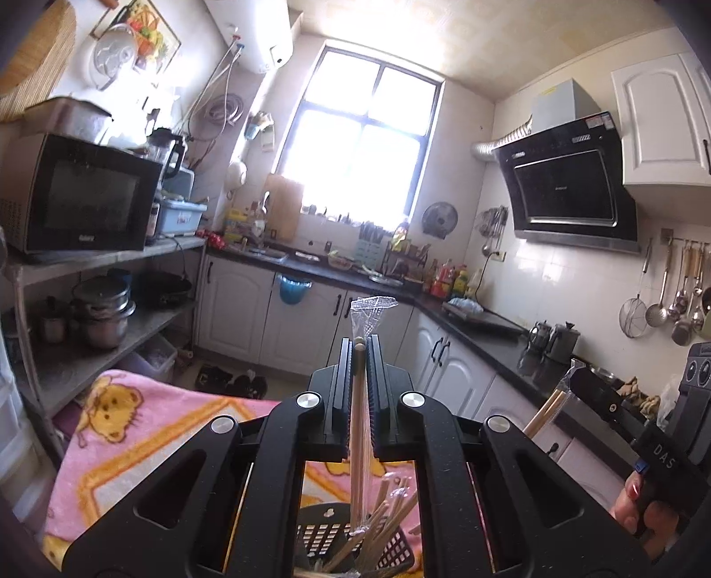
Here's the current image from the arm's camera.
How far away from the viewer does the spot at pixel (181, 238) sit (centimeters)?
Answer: 112.3 centimeters
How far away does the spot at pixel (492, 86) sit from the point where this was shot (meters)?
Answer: 1.740 meters
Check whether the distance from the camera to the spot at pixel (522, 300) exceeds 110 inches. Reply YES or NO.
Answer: NO
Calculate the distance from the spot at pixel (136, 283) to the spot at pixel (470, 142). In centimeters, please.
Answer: 262.3 centimeters
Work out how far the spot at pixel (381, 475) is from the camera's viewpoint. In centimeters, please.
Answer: 43.5 centimeters
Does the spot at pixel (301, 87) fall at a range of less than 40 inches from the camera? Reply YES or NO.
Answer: NO
